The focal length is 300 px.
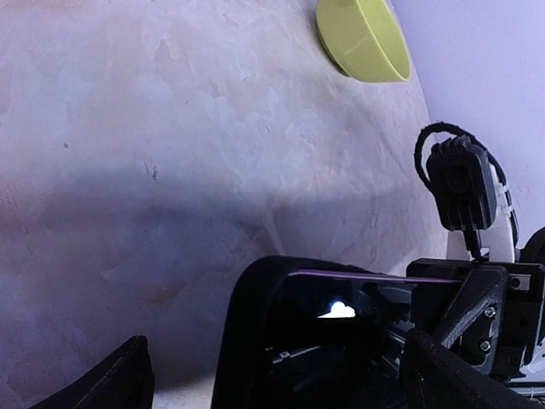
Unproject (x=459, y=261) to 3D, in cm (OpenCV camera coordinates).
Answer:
(12.3, 3.7, 17.1)

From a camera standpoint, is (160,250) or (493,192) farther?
(493,192)

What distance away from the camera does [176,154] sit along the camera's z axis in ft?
0.393

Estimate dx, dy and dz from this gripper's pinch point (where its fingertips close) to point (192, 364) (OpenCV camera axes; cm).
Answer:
(-3.5, 1.5, 1.6)

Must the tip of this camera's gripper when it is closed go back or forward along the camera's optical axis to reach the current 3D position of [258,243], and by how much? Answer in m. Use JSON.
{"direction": "forward", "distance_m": 0.053}

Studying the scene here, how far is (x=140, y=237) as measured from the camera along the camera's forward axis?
0.104m

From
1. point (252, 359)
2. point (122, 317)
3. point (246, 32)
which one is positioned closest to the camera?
point (252, 359)

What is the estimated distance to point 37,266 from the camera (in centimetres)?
7.4

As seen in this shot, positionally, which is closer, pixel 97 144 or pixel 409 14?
pixel 97 144

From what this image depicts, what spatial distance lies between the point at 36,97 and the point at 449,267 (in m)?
0.220

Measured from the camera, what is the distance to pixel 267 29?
17.6 centimetres

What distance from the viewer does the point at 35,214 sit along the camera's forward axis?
0.076 m

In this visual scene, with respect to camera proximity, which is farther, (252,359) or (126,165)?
(126,165)

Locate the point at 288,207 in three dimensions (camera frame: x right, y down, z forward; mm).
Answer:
(8, 1, 167)

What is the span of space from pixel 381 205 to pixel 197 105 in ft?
0.645

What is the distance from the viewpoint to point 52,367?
0.070 metres

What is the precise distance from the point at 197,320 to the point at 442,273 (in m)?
0.140

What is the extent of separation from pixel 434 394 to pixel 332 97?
0.210 m

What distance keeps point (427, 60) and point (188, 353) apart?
2.274ft

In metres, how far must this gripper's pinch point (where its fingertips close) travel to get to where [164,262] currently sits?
0.054

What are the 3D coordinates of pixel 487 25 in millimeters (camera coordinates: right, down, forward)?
(454, -381, 443)

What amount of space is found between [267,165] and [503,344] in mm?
176

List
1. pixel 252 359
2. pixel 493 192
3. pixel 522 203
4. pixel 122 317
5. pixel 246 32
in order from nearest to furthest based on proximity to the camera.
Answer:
pixel 252 359 < pixel 122 317 < pixel 493 192 < pixel 246 32 < pixel 522 203

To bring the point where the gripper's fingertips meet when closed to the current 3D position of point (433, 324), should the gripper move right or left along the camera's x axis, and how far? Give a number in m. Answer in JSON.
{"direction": "right", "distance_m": 0.075}

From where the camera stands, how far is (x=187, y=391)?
0.106 m

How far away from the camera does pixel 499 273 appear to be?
13.1 centimetres

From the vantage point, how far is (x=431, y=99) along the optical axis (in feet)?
1.858
